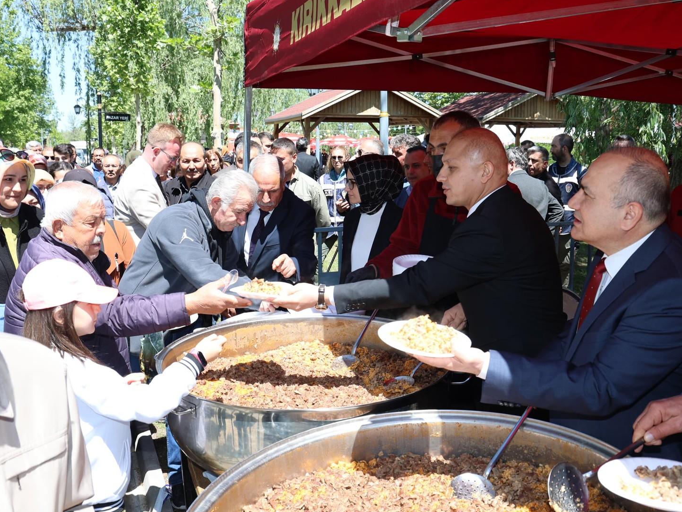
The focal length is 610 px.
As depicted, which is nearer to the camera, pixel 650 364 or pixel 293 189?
pixel 650 364

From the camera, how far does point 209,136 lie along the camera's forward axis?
2482cm

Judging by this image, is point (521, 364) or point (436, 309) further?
point (436, 309)

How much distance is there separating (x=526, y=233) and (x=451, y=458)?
41.0 inches

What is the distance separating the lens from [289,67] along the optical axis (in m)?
3.07

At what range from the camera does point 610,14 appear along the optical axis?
11.7ft

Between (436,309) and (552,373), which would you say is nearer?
(552,373)

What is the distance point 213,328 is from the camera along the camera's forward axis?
343 cm

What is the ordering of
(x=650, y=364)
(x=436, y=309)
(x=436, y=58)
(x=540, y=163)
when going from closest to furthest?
(x=650, y=364)
(x=436, y=309)
(x=436, y=58)
(x=540, y=163)

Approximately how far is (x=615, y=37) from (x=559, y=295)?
76.9 inches

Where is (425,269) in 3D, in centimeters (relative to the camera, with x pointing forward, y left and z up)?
(280, -38, -6)

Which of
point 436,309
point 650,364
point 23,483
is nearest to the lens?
point 23,483

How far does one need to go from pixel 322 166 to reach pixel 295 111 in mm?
4206

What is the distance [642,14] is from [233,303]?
2.78 meters

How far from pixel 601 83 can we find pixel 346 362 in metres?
2.95

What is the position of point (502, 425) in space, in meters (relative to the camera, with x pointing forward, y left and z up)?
(2.34, -0.61, -0.63)

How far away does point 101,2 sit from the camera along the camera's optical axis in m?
27.6

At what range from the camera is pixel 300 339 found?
3766 mm

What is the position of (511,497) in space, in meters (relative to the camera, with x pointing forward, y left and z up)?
(2.19, -0.60, -0.85)

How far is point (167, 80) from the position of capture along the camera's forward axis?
23417 millimetres

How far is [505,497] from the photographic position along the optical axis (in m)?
2.21

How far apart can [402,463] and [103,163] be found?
28.6 feet

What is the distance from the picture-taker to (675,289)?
2065 mm
